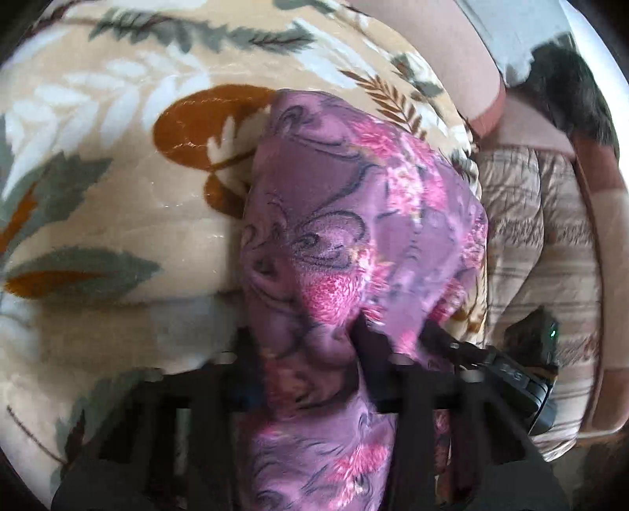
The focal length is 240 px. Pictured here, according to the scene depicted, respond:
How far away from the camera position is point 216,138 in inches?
4.37

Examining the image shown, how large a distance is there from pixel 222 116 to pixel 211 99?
1.5cm

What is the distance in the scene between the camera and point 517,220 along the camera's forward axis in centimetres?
35.1

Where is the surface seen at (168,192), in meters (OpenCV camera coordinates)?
(-0.067, -0.031, 0.096)

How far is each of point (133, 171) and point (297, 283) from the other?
0.093 m

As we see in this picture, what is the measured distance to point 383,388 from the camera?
0.227ft

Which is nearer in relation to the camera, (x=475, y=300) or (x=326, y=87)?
(x=326, y=87)

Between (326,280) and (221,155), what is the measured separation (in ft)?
0.280

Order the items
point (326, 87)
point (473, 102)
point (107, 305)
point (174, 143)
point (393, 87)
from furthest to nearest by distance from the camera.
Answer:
1. point (473, 102)
2. point (393, 87)
3. point (326, 87)
4. point (174, 143)
5. point (107, 305)

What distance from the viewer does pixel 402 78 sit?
0.267m

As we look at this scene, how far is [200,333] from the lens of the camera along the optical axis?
0.332 ft

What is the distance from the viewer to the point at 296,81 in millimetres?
147

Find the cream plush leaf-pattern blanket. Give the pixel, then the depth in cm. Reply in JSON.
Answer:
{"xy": [118, 220], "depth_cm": 8.1}

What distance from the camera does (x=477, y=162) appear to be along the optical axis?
0.410m

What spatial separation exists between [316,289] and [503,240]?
46.9 cm

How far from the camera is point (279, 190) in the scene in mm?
92

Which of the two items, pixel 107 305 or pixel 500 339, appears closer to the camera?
pixel 107 305

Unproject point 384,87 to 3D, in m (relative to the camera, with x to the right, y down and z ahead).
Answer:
(0.087, -0.206, 0.227)
